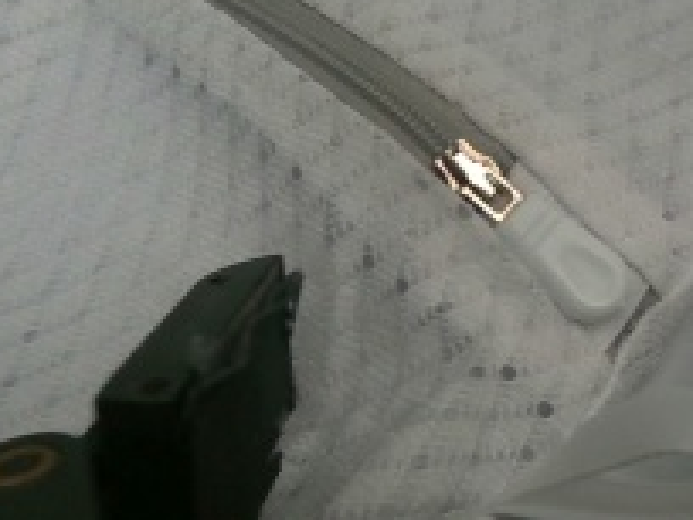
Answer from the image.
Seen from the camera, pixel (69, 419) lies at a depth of 4.2 inches.
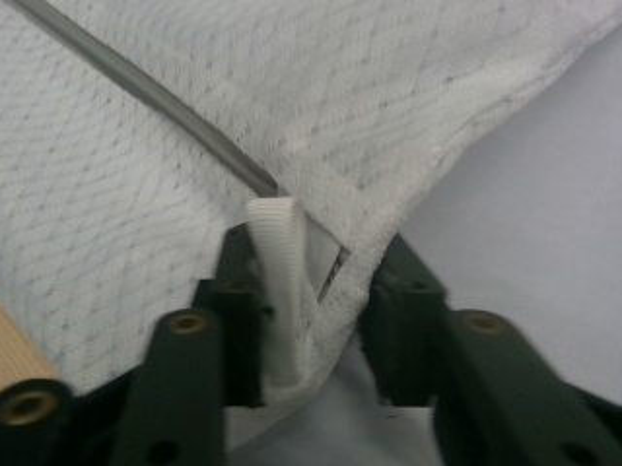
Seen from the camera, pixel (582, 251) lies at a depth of 4.9 inches.
